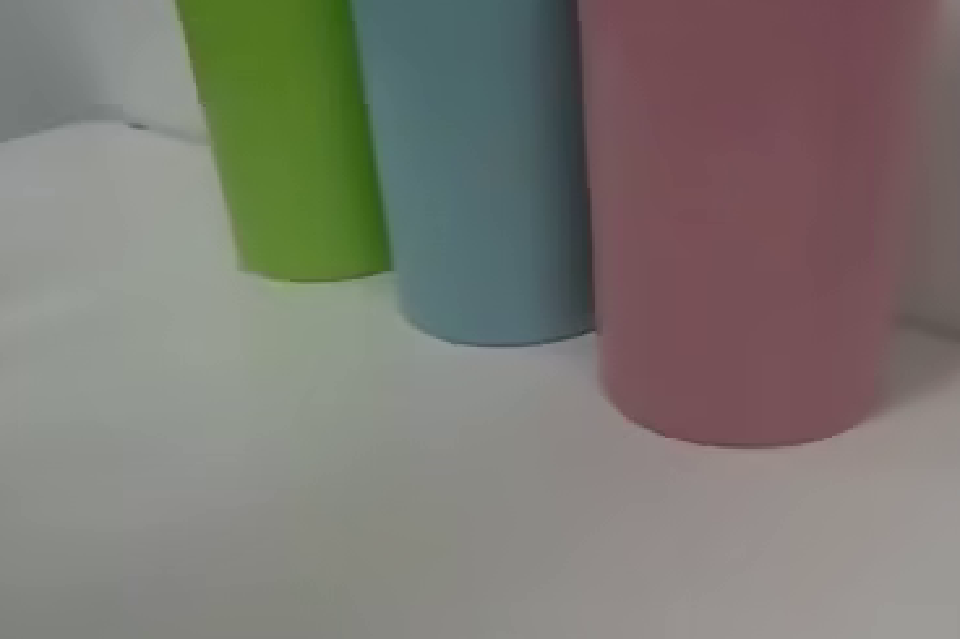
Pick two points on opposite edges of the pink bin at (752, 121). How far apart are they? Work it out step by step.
Actual size ≈ 14.2 cm
Opposite edges: (590, 174), (909, 174)
Size in pixels = 909 − 590 = 319 px
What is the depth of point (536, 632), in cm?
39.2
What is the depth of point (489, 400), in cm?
54.5
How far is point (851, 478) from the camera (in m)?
0.468
